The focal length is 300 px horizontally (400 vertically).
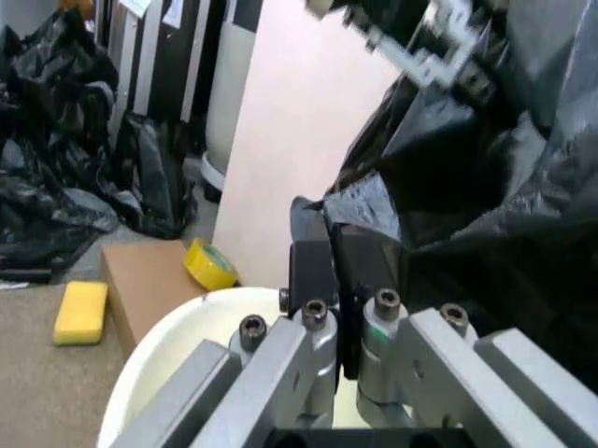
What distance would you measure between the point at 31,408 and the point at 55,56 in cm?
70.6

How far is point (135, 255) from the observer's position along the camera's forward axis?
66.3cm

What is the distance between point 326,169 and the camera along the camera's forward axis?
56.6cm

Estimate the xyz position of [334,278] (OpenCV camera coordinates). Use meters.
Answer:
(0.013, 0.013, 0.101)

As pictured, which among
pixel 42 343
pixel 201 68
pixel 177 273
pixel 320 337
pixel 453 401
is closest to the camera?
pixel 453 401

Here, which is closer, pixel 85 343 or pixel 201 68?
pixel 85 343

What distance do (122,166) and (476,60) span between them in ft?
3.036

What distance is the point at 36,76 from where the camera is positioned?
2.500 feet

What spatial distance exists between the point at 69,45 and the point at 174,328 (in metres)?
0.908

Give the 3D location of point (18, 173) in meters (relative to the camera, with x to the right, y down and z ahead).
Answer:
(-0.652, -0.092, 0.706)

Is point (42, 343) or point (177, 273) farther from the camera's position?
point (177, 273)

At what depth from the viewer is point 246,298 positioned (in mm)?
287

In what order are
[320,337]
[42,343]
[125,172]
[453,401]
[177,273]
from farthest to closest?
[125,172] → [177,273] → [42,343] → [320,337] → [453,401]

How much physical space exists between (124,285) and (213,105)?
2.295 feet

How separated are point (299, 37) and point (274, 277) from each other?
0.380 metres

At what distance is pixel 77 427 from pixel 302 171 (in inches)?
18.49

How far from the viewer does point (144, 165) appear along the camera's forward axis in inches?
34.30

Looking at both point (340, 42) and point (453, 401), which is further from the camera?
point (340, 42)

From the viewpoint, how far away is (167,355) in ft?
0.679

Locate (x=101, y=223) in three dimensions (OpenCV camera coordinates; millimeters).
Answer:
(-504, -3, 782)

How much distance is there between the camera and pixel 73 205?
0.766 meters

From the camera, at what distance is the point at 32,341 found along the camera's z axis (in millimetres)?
479

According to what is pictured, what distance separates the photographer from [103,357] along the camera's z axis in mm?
505
